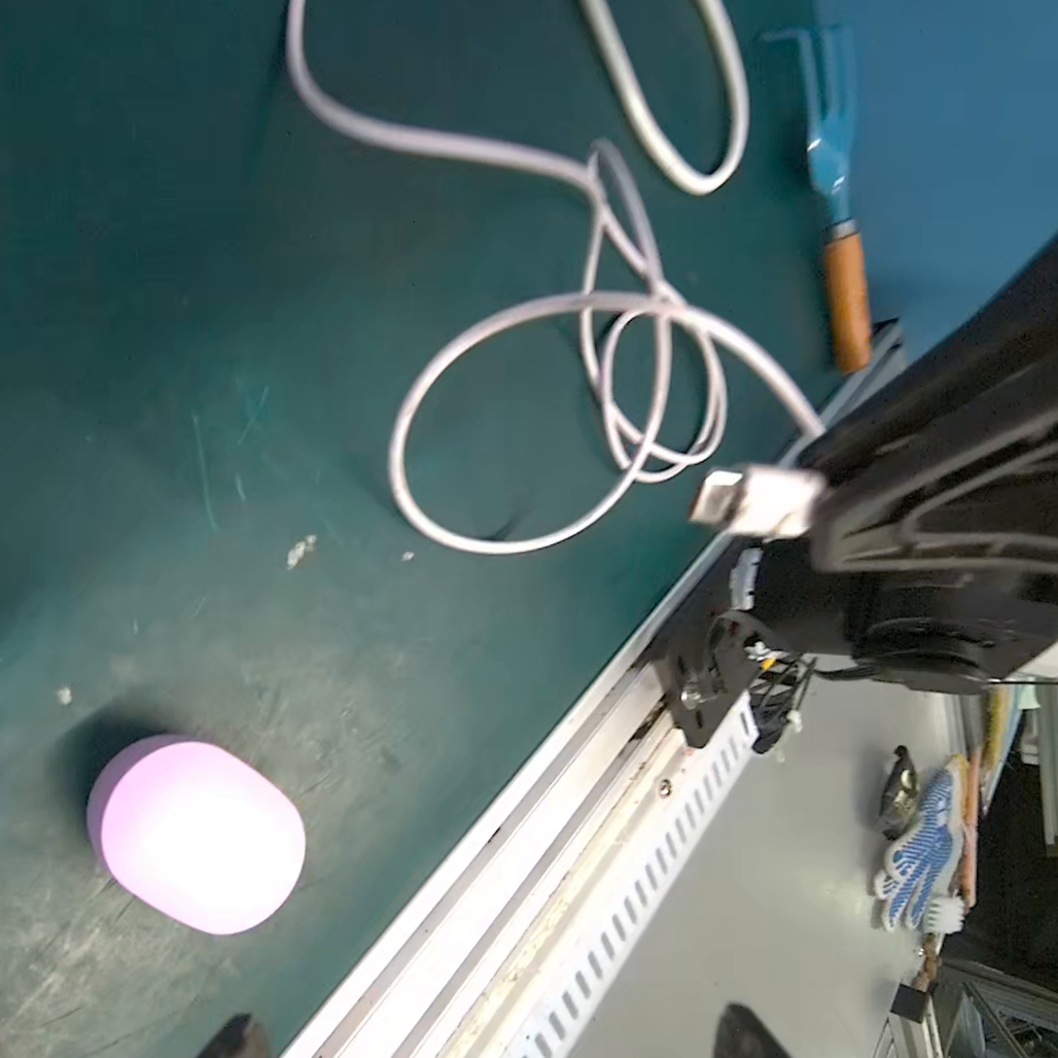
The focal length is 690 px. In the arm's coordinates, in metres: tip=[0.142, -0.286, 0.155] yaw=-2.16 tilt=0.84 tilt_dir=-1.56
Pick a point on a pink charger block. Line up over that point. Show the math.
Pink charger block: at (199, 836)
Where the gripper would land: (186, 826)
Gap right in the picture ≈ 0.003 m
Gap up in the picture ≈ -0.003 m
Picture right, in the arm's axes = (cos(yaw), sin(yaw)) = (cos(-2.16), sin(-2.16)) = (-0.556, -0.831)
Picture up, in the arm's axes = (-sin(yaw), cos(yaw)) = (0.831, -0.556)
Move = gap right × picture right + gap up × picture up = 0.003 × (-0.556, -0.831) + (-0.003) × (0.831, -0.556) = (-0.004, -0.001) m
New position = tip + move = (0.142, -0.286) + (-0.004, -0.001) = (0.138, -0.287) m
Distance to move = √((-0.004)² + (-0.001)²) = 0.004 m
Already lined up (within 0.02 m)? 0.004 < 0.02, so yes
